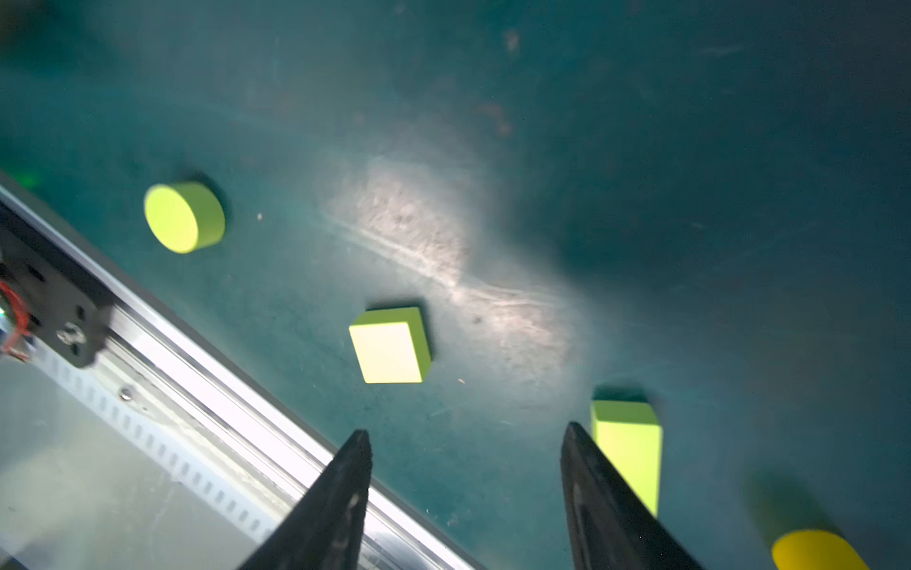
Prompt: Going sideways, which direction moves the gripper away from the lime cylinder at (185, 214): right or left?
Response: Right

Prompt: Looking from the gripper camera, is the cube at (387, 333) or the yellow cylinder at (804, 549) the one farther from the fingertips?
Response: The yellow cylinder

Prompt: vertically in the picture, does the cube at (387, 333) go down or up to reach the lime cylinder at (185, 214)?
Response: Up

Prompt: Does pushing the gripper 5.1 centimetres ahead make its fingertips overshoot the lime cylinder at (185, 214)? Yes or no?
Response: No

